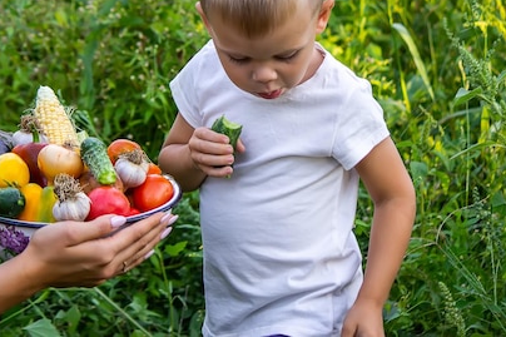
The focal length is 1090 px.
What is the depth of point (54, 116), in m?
2.346
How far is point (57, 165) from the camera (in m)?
2.164
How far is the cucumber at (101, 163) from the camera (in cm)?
212.6
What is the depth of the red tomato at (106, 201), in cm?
209.0
